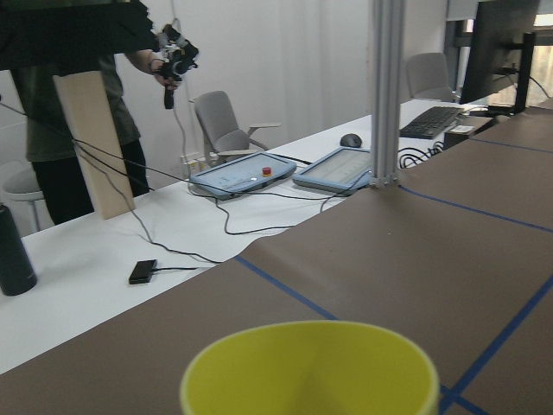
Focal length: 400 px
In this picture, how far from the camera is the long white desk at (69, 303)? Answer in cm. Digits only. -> 77.8
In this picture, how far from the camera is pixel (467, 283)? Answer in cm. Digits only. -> 57.2
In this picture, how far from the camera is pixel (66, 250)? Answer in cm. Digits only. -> 96.5
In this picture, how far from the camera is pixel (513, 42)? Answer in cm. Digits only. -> 143.3
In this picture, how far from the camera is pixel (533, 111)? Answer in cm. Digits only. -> 128.2
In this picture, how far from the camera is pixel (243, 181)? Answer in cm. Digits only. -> 118.7
